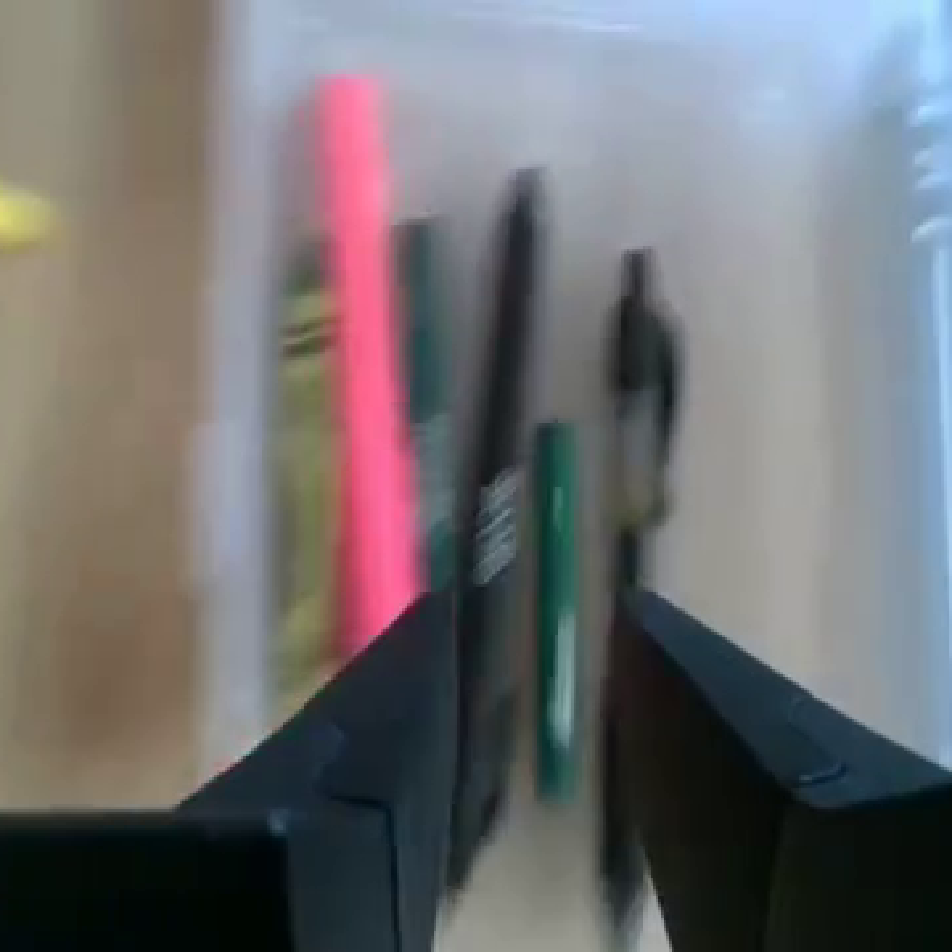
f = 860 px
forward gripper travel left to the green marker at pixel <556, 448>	62 millimeters
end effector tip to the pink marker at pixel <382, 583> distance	51 millimeters
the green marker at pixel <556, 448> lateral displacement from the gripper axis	11 millimeters right
